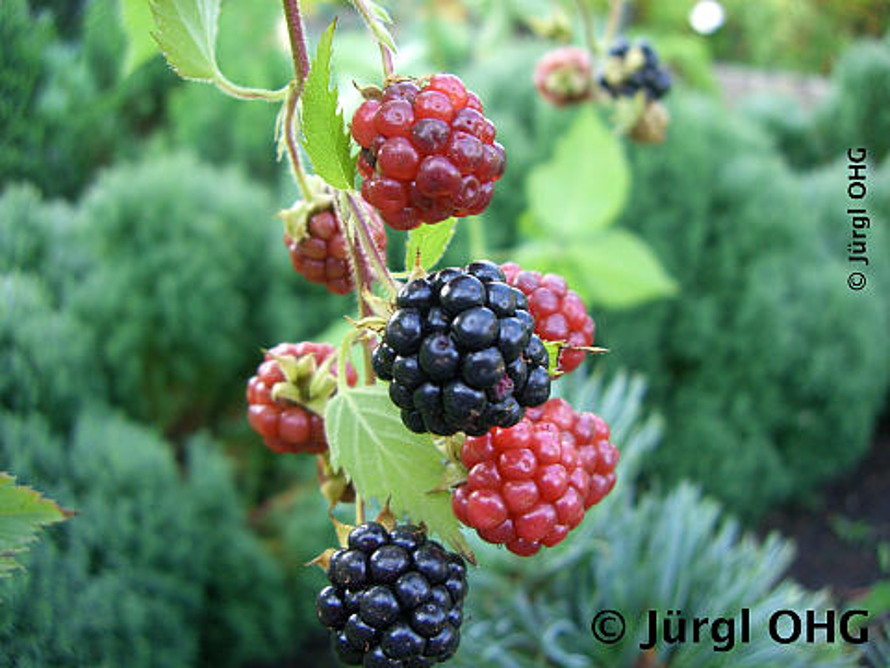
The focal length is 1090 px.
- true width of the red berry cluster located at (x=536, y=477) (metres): 0.017
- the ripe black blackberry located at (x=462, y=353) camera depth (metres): 0.138
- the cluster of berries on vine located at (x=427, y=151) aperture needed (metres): 0.019
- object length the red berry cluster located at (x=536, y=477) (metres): 0.024
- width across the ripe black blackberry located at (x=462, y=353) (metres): 0.021
